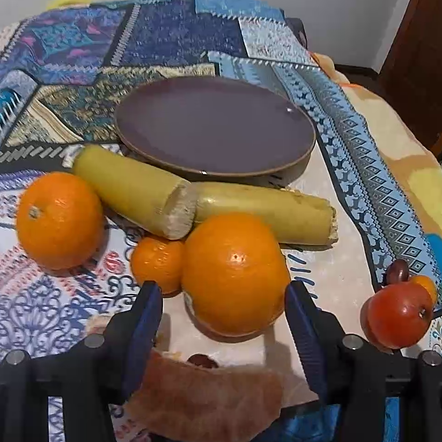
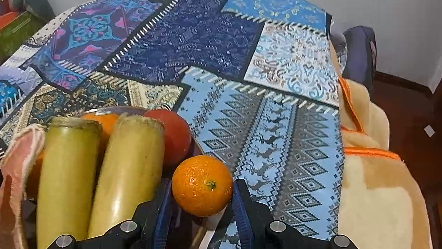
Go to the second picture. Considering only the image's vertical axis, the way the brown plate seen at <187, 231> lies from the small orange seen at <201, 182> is down.
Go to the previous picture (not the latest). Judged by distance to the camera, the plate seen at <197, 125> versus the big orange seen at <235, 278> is farther.
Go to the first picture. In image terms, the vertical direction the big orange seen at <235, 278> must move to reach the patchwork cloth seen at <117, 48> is up.
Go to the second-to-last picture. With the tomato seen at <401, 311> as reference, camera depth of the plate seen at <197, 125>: farther.
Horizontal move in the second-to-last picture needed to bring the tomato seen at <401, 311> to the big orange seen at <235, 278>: left.
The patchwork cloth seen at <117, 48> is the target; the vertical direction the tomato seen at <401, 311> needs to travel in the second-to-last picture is up.
